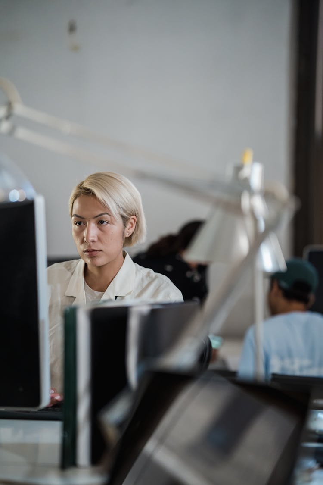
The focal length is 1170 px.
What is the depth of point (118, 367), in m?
2.336
